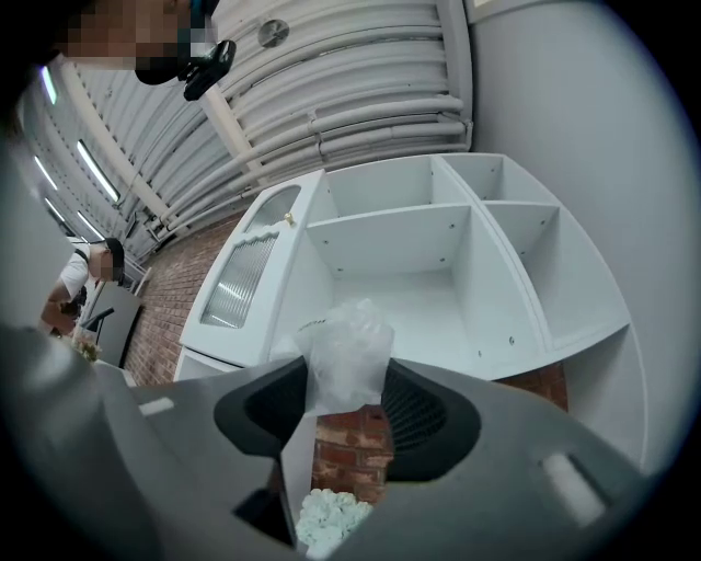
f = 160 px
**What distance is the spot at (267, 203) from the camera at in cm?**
53.9 centimetres

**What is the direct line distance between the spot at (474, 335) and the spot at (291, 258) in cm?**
44.7 centimetres

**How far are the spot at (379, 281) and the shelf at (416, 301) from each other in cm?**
13.3 centimetres

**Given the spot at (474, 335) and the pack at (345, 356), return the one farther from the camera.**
the spot at (474, 335)

